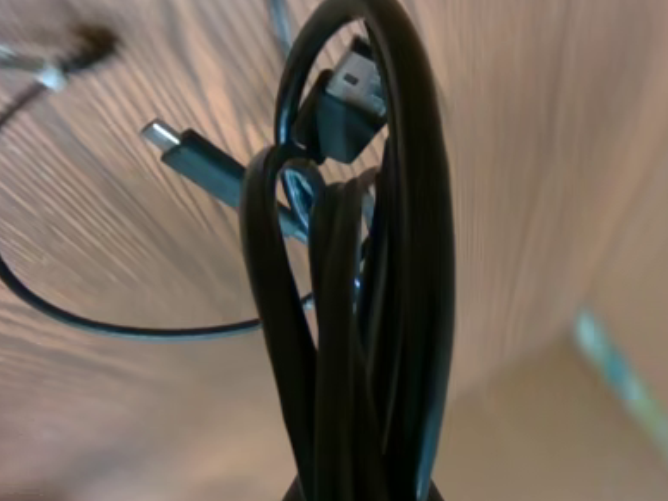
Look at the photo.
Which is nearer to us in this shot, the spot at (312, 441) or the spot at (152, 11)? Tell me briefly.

The spot at (312, 441), by the look of it.

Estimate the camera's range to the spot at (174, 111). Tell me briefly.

That's 27.7 centimeters.

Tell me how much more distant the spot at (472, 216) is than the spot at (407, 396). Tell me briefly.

43.0 centimeters farther.

